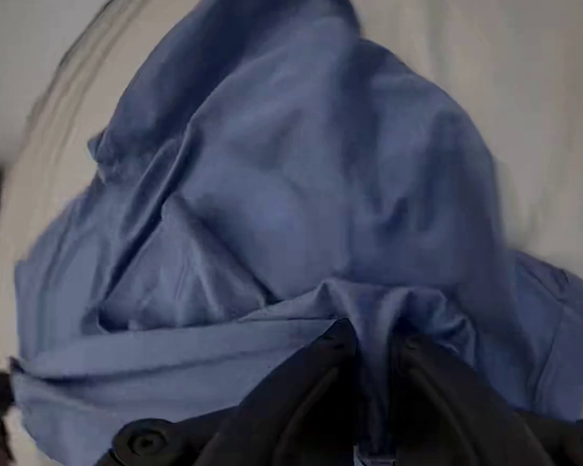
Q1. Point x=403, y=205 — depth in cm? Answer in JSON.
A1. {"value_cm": 10.6}

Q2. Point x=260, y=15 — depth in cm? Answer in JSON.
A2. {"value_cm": 15.3}

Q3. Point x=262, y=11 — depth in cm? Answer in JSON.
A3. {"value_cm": 15.2}

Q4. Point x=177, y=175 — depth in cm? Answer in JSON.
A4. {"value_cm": 17.6}

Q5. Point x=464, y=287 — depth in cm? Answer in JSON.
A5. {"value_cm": 9.3}

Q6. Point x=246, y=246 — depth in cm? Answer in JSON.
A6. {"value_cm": 14.4}

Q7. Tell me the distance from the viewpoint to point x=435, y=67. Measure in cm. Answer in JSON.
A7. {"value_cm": 11.3}

